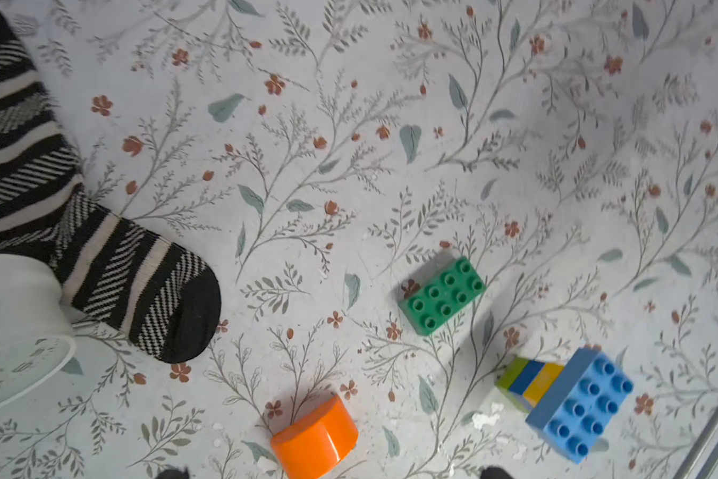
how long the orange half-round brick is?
About 59 mm.
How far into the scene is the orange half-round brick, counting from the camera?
About 258 mm.
